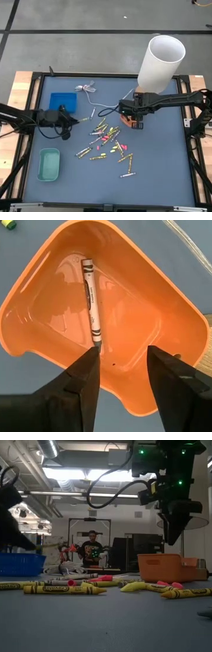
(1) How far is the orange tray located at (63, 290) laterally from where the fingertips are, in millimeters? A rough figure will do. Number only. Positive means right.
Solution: -48
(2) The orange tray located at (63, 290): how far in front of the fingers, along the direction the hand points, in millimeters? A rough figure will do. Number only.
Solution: 78
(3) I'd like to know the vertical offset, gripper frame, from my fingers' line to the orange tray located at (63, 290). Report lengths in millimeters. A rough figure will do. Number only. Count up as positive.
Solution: 25
